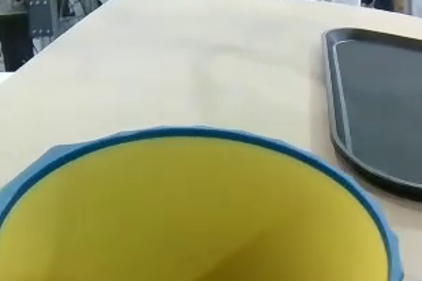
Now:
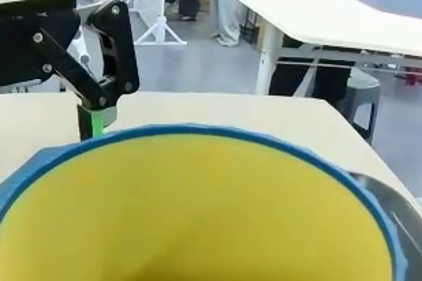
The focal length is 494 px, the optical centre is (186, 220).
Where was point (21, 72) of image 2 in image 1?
out of view
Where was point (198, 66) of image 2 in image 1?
hidden
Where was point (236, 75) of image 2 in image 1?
out of view
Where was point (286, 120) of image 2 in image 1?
out of view
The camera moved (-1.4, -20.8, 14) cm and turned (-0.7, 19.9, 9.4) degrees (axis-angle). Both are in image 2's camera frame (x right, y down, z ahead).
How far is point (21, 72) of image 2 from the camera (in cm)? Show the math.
In image 1: out of view, so can't triangulate
Depth by eye ≈ 25.5 cm
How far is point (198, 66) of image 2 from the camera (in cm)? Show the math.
In image 1: hidden, so can't triangulate
Depth by eye ≈ 300.6 cm
